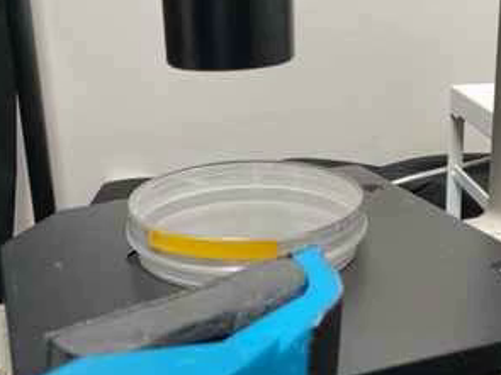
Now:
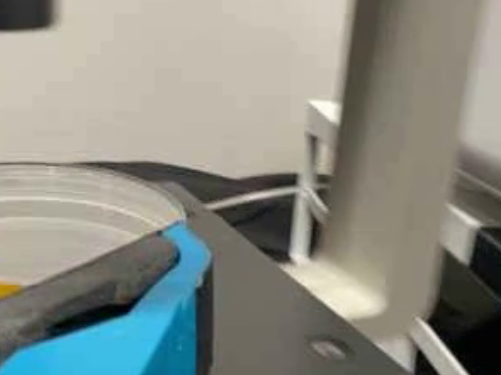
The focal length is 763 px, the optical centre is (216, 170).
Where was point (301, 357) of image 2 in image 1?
[483, 276]
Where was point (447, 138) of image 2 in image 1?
out of view
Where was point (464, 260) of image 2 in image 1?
out of view
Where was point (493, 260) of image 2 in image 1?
out of view
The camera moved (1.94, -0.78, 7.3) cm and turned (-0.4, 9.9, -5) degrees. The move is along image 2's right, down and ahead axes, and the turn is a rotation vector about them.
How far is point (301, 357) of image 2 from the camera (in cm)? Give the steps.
In image 1: (483, 276)
Lens distortion: small
With the camera's turn undone = (483, 276) rotated by (0.4, -9.9, 5) degrees = (333, 282)
Parallax in y = 282 - 357 = -75 px
Pixels from centre = 282 - 170 = 112 px
Depth = (focal length · move down - pixels from centre · move ahead) / parallax = (763 · (-0.78) - 112 · 7.3) / (-75) = (-595.14 - 817.6) / (-75) = -1412.74 / (-75) = 18.8 cm
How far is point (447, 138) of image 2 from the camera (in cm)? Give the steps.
In image 1: out of view, so can't triangulate
Depth by eye ≈ 21.5 cm
